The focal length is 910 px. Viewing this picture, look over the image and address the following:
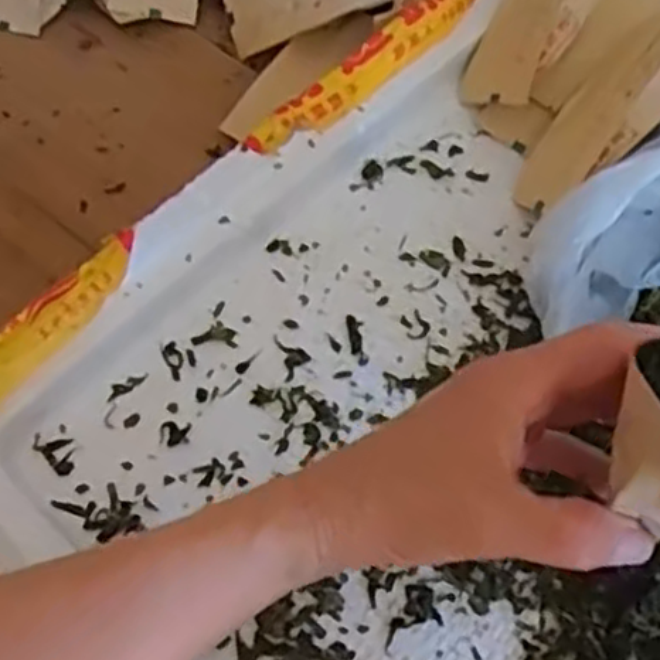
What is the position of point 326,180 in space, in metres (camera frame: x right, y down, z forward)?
(-0.002, -0.075, 0.471)

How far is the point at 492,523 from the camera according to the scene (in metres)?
0.291

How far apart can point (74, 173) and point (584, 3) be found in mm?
284

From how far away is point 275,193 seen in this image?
0.457 metres

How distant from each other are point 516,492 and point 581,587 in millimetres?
110

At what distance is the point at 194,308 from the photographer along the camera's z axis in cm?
43.7

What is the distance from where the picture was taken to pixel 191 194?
0.434 m

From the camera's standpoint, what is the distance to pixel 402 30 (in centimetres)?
48.8

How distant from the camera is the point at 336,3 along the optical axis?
0.509m

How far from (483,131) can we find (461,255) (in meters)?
0.082

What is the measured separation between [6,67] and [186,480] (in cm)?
29.5

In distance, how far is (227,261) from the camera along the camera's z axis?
44.4 centimetres

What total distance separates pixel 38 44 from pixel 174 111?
10.2 cm

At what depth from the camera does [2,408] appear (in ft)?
1.275

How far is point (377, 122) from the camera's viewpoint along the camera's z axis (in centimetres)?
48.4

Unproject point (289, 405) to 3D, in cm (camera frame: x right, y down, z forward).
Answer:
(-1.9, 3.5, 41.7)

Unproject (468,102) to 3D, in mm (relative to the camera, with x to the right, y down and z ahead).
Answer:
(75, -122, 503)
